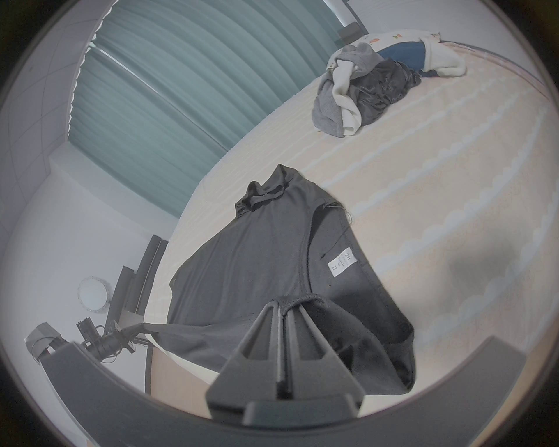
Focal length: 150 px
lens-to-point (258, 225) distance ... 11.7 inches
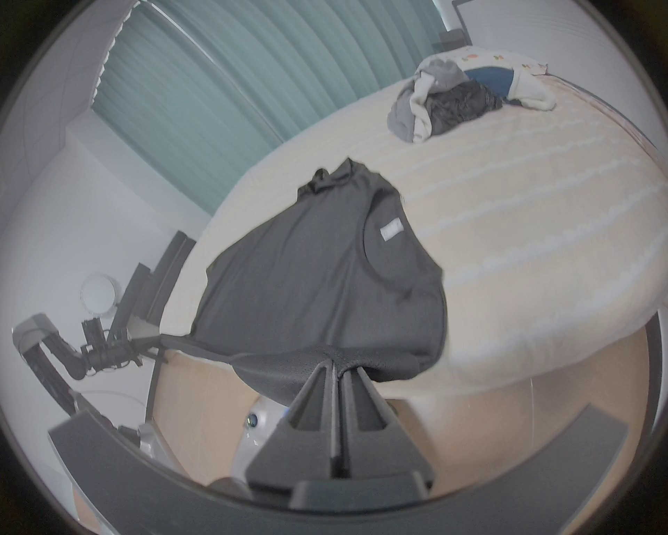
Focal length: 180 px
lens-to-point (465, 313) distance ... 5.8 inches
